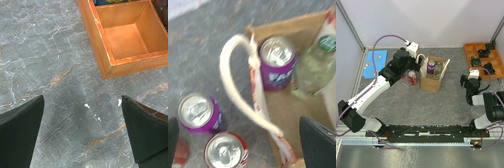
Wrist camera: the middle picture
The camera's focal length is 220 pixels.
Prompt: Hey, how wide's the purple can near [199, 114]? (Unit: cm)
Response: approx. 6.8 cm

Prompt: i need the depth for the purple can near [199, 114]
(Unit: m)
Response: approx. 0.325 m

